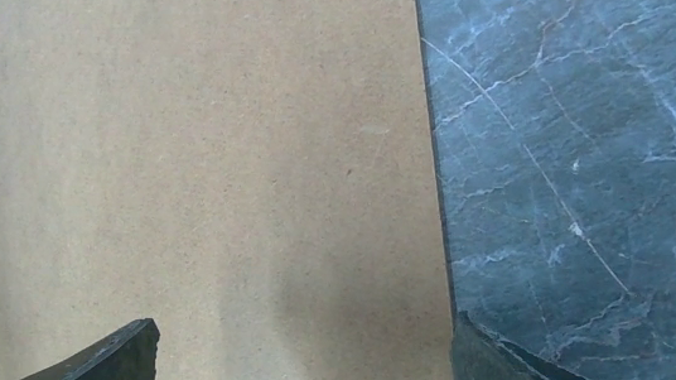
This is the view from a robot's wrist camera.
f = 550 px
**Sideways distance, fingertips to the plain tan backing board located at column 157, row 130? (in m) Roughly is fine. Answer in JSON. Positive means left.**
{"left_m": 0.06}

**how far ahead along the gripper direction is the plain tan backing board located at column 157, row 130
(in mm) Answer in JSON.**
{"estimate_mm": 98}

